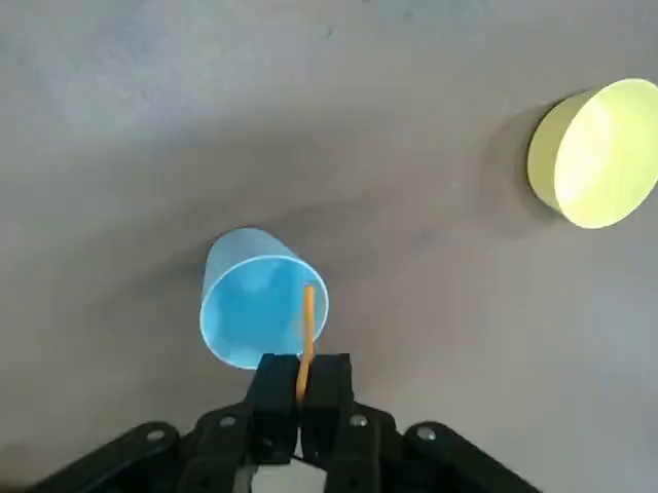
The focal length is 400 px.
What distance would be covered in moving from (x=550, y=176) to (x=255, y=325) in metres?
0.258

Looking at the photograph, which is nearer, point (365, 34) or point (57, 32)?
point (57, 32)

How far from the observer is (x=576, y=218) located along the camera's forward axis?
1.116 ft

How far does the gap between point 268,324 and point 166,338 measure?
3.60 inches

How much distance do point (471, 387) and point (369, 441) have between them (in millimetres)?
380

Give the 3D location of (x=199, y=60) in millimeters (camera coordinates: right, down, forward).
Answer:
(-84, -122, 252)

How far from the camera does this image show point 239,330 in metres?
0.272

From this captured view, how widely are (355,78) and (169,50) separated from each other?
124 mm

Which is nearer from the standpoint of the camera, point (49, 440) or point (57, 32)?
point (57, 32)

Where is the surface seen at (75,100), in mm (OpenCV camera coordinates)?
(-156, -92, 240)

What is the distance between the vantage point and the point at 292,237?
31.1 cm

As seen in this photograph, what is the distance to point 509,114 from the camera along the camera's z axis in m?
0.330

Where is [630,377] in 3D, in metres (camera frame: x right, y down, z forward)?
(0.389, 0.165, 0.513)

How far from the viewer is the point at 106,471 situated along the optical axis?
0.275 feet

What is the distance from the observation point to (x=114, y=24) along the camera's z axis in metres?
0.233

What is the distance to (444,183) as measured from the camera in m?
0.334

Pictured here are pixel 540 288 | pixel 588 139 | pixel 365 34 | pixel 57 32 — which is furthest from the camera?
pixel 540 288

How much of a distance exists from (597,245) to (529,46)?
22.1cm

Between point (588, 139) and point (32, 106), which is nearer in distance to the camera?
point (32, 106)

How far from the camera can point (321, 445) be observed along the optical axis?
0.116 metres

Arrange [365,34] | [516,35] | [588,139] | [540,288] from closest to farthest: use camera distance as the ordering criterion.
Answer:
[365,34] < [516,35] < [588,139] < [540,288]

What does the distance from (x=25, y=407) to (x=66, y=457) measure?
0.057 m

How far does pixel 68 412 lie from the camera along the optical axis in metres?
0.306
